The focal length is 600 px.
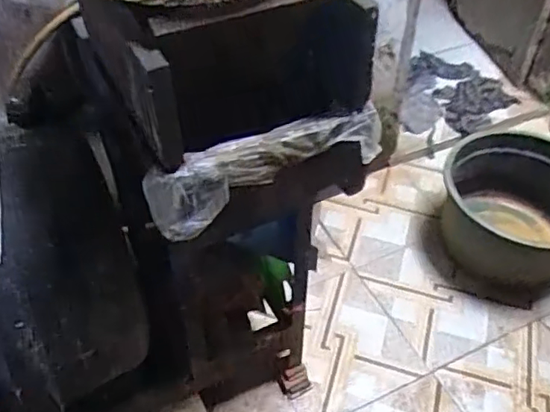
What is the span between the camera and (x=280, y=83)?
101.6 centimetres

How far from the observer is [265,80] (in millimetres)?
1012

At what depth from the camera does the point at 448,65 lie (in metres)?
2.570

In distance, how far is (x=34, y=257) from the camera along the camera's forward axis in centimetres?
105.9

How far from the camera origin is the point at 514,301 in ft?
6.024

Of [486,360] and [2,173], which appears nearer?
[2,173]

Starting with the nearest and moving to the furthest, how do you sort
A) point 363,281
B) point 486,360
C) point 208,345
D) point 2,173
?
point 2,173 → point 208,345 → point 486,360 → point 363,281

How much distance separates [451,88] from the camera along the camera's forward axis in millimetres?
2497

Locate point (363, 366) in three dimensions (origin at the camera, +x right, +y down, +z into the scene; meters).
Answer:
(0.249, 0.457, 1.694)

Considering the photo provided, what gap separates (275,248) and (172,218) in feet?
1.183

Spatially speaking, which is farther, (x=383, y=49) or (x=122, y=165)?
(x=383, y=49)

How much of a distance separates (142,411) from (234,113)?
2.629 feet

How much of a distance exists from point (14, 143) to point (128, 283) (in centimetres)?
33.2

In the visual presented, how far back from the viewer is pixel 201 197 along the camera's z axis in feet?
3.018

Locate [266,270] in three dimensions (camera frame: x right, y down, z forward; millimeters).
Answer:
(-21, 149, 1369)

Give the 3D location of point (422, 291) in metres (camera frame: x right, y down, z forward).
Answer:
(0.459, 0.266, 1.866)

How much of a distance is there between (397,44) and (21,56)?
1.125m

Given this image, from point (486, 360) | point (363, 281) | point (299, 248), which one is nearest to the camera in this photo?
point (299, 248)

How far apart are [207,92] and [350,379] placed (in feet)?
3.184

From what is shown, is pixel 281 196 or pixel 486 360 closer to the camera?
pixel 281 196

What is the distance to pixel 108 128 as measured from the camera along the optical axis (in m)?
1.072

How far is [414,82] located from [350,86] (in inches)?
64.93

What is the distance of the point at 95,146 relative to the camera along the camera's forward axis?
113.0 centimetres
